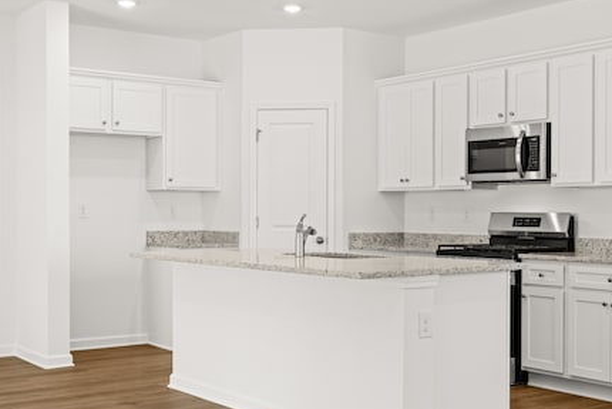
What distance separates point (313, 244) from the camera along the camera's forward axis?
7506 mm

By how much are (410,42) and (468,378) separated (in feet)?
13.8

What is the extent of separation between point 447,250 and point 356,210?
1393 millimetres

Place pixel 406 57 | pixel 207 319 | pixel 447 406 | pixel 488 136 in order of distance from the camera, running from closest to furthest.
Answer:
pixel 447 406 < pixel 207 319 < pixel 488 136 < pixel 406 57

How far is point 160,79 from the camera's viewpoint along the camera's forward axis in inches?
300

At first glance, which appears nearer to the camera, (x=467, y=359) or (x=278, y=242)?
(x=467, y=359)

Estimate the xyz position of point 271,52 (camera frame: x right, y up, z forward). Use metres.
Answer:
(-0.30, 1.32, 7.67)

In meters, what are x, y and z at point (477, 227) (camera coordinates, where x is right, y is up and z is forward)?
(1.40, -0.19, 7.17)

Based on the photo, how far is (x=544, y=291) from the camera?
5841 millimetres

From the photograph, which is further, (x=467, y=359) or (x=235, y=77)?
(x=235, y=77)

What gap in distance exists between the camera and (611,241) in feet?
20.1

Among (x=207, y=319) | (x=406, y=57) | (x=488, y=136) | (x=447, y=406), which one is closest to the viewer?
(x=447, y=406)

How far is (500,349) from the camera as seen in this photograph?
4505 millimetres

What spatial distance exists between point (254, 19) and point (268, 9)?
392 millimetres

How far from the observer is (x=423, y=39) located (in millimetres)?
7736

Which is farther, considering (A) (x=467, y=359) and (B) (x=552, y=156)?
(B) (x=552, y=156)

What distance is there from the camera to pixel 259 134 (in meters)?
7.65

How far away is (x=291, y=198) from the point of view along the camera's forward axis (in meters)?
7.59

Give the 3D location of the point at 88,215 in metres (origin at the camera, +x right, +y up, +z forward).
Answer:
(-1.88, -0.10, 7.63)

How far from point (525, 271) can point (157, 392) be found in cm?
260

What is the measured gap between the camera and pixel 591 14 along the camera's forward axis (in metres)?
6.35

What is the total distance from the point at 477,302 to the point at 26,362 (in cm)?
396

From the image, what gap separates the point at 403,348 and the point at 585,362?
205cm
